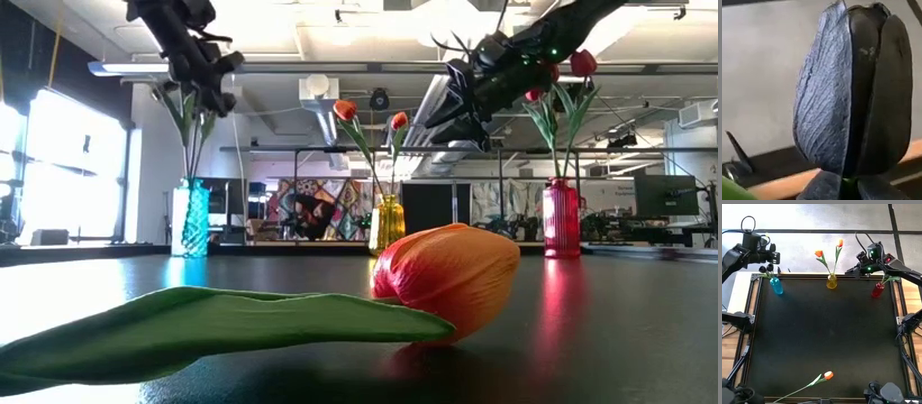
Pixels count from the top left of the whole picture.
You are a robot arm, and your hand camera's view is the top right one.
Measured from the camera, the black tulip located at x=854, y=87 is 3.6 inches away.
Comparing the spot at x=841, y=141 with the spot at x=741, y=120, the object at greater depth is the spot at x=741, y=120.
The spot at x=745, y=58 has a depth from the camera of 60.0 inches.
